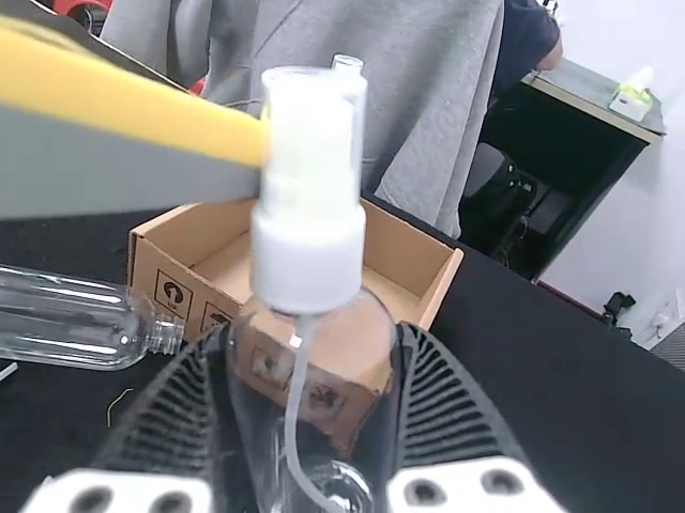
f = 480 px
Depth of the spot at pixel (191, 294) from the viewer?
[1] 249 millimeters
[2] 135 millimeters
1
Along the viewing direction, how far away is the spot at pixel (274, 155)?
[1] 81 millimeters
[2] 187 millimeters
[3] 54 millimeters
[4] 123 millimeters
1
Relative to the camera, is the spot at pixel (354, 252) farther off than the spot at pixel (639, 361)?
[1] No
[2] Yes
1
Give me the range from the camera to the spot at pixel (138, 448).
[1] 54 millimeters
[2] 86 millimeters
[3] 33 millimeters
[4] 139 millimeters
2
What's the z-distance of the spot at pixel (180, 413) from the camera?
[1] 177 millimeters
[2] 95 millimeters
2
